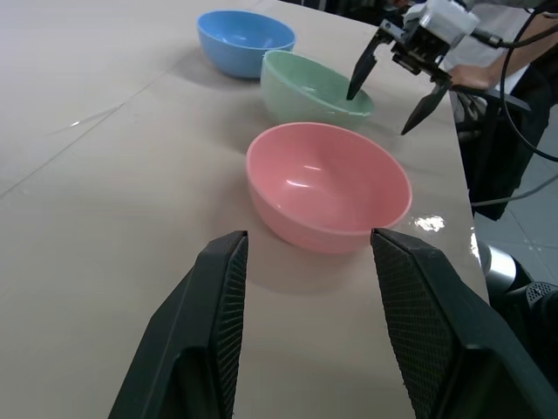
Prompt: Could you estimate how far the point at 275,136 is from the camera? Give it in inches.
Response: 11.5in.

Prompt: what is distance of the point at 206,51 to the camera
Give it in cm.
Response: 43.1cm.

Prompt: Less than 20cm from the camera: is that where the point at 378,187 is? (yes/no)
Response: No.

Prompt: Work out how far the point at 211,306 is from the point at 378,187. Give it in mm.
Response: 254mm.

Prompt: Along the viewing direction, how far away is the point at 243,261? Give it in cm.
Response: 9.3cm.

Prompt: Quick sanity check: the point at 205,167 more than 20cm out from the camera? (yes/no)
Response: Yes.

